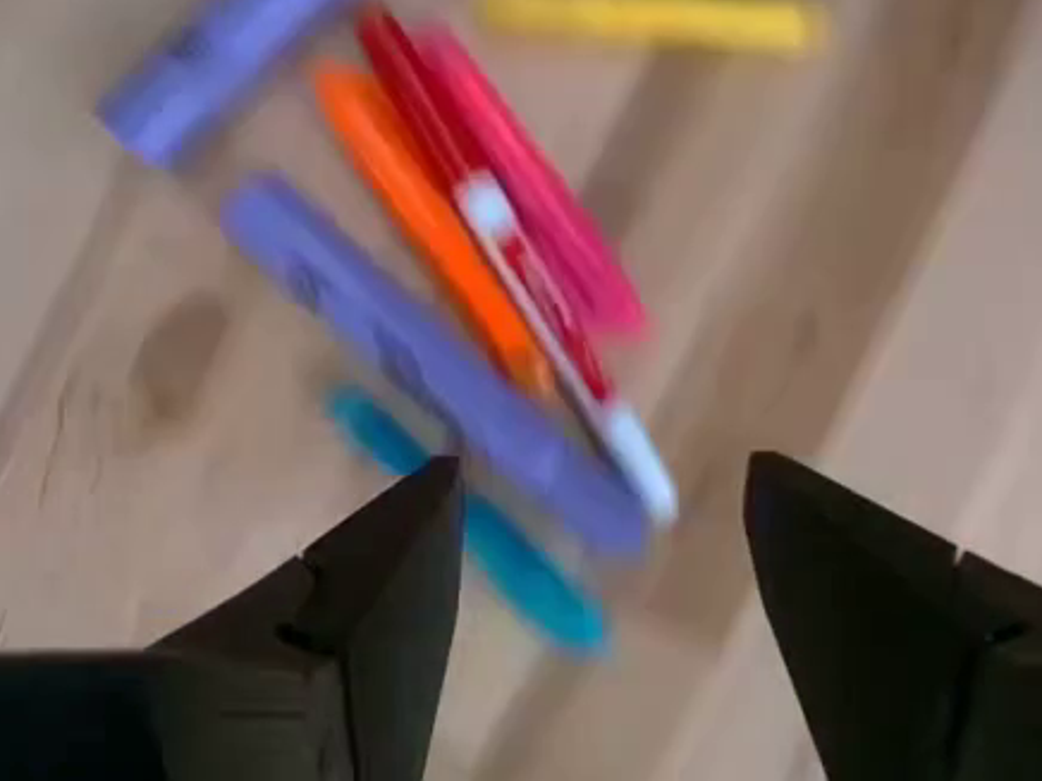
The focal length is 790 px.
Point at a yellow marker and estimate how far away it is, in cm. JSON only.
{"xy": [756, 20], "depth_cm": 19.0}
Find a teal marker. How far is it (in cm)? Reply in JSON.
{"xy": [550, 600], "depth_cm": 18.4}
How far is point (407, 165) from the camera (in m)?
0.18
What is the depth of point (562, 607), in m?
0.18
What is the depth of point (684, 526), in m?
0.19
